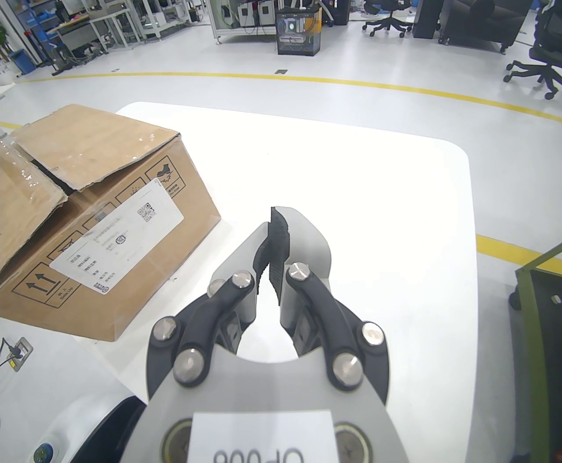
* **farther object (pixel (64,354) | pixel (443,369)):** pixel (64,354)
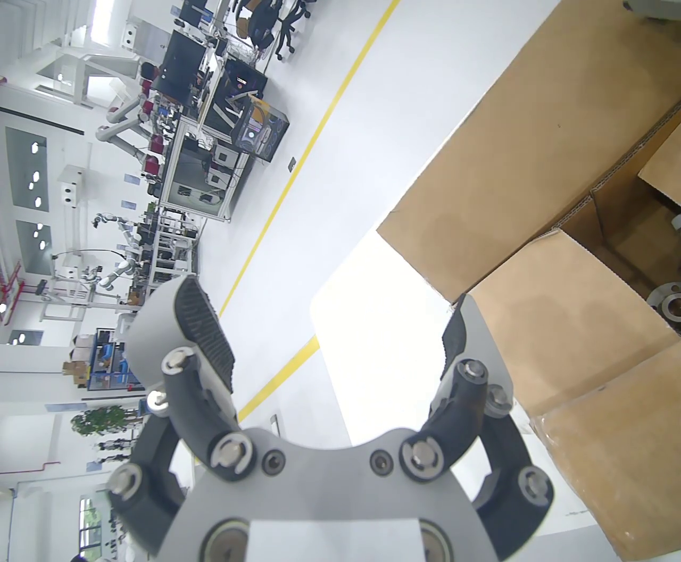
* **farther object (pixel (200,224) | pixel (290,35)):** pixel (200,224)
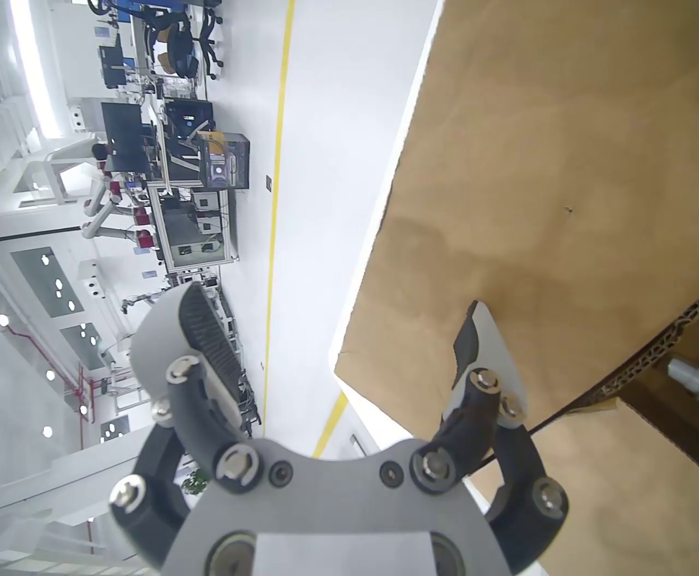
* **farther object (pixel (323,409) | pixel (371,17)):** pixel (323,409)
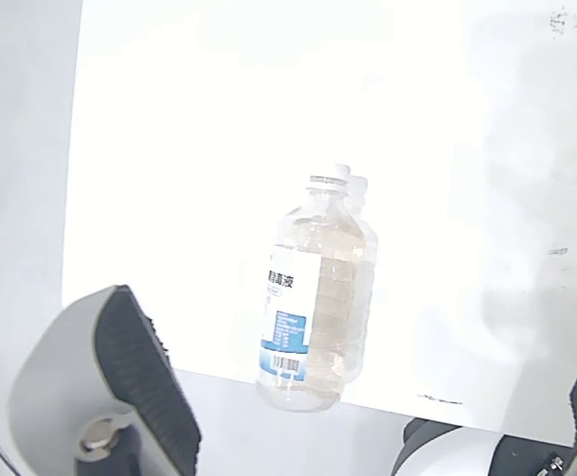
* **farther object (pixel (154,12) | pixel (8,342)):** pixel (8,342)
